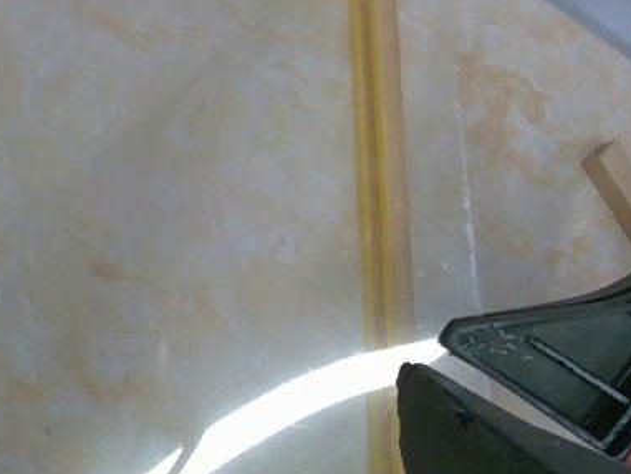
### Estimate depth: point <90, 45>.
a. 36.8 centimeters
b. 21.1 centimeters
a. 36.8 centimeters

### Does point <544, 15> appear closer to the camera than point <12, 63> in this picture?
a. Yes
b. No
b. No

### Find the depth of point <204, 133>.
a. 39.1 centimeters
b. 85.8 centimeters
a. 39.1 centimeters

### How far off is point <419, 193> from whoever took this picture?
a. 81.9 centimeters
b. 25.4 centimeters
c. 45.6 centimeters
c. 45.6 centimeters

### Give me the depth of point <570, 454>.
a. 20.5 centimeters
b. 10.2 centimeters
b. 10.2 centimeters

### please estimate depth for point <346, 5>
a. 45.7 centimeters
b. 65.3 centimeters
a. 45.7 centimeters

